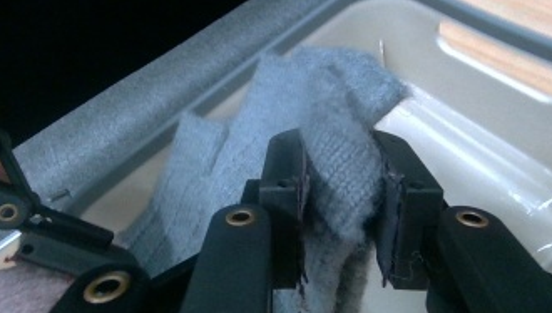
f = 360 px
**Distance of point (447, 243) from the lens?**
about 6.3 cm

**Point (201, 106) is how far from the camera?**
about 21.8 cm

**Report the depth value at point (149, 201).**
about 22.5 cm

